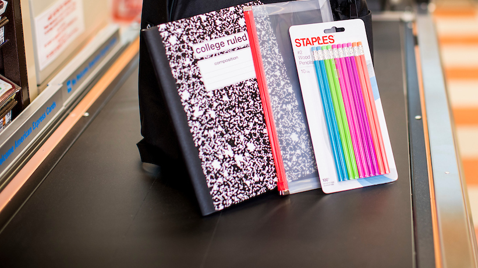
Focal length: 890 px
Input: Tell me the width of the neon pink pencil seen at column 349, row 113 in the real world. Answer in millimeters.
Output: 8 mm
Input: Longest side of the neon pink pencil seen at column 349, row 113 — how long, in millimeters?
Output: 179 mm
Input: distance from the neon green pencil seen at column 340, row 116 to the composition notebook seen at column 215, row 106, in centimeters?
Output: 16.7 cm
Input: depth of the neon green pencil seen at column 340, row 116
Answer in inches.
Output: 46.8 in
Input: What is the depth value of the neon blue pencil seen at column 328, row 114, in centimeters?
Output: 118.5 cm
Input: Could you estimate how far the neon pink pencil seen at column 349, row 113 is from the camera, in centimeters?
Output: 119.1 cm
